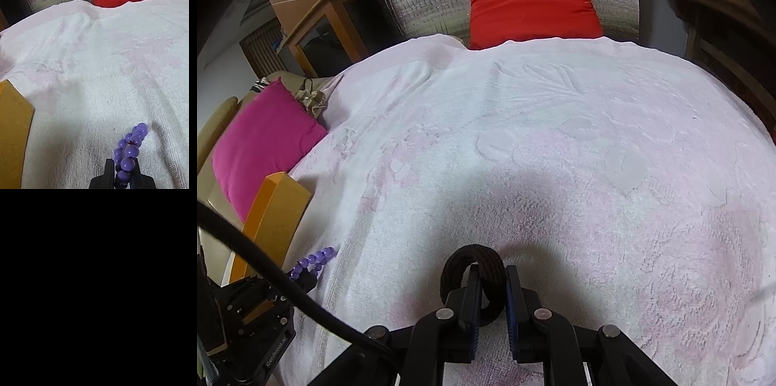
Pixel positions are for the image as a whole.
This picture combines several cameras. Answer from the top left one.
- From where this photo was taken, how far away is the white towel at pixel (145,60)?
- I'd say 21.6 centimetres.
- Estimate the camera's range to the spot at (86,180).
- Maybe 13.3 centimetres.
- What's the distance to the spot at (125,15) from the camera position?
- I'd estimate 41.1 centimetres.
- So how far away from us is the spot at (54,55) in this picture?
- About 34.4 centimetres.
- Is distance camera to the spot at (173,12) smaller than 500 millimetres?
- Yes.
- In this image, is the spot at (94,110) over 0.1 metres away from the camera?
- Yes.
